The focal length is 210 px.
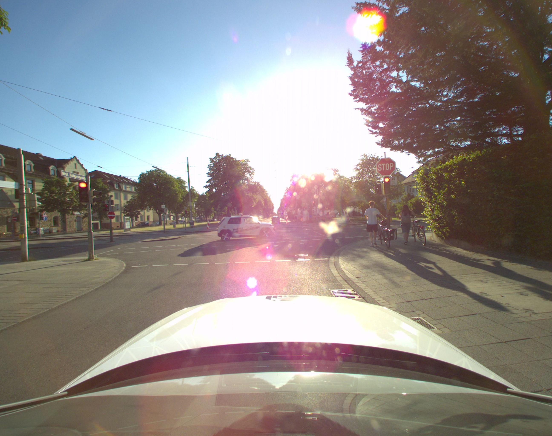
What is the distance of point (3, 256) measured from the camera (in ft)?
37.2

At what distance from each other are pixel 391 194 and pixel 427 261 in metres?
29.7

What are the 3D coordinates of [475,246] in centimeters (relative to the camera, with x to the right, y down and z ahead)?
(602, 92, 635)

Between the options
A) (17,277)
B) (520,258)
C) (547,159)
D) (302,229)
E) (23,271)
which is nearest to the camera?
(547,159)

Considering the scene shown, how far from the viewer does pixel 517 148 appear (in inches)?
190

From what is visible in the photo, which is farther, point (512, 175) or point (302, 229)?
point (302, 229)

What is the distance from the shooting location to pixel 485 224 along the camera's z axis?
5.88 meters

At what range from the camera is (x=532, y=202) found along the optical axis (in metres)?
4.67

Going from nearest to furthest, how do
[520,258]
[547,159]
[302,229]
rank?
[547,159], [520,258], [302,229]

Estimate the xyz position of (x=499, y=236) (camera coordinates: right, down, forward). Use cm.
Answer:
(596, 52, 560)

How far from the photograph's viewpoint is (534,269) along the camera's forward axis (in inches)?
167

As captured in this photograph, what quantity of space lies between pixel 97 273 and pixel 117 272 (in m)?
0.49

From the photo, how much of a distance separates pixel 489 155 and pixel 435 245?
343 cm

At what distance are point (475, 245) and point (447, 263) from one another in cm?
212

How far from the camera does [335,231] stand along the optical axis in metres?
16.5

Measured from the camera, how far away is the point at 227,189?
128 ft

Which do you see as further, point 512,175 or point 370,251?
point 370,251

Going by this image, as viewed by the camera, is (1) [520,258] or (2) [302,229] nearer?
(1) [520,258]

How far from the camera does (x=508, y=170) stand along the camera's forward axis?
5.01m

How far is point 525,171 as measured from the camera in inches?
185

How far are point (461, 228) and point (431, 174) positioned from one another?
2238 mm

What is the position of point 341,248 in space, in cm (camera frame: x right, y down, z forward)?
(269, 137, 897)

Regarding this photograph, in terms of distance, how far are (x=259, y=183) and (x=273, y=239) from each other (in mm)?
39121
